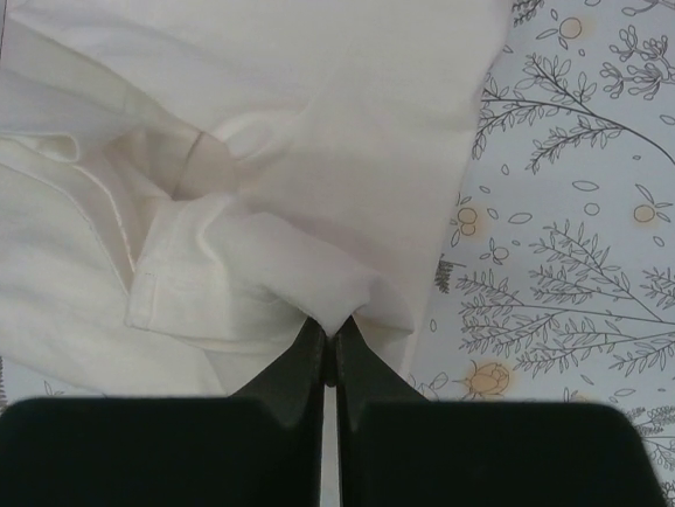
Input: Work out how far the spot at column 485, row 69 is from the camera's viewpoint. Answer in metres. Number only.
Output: 0.208
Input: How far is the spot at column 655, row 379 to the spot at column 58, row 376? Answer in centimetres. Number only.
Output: 30.7
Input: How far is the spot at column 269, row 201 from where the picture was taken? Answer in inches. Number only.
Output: 8.9
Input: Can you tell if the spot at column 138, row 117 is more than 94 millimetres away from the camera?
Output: Yes
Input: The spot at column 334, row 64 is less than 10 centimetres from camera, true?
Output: No
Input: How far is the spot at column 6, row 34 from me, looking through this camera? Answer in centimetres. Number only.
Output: 25.0
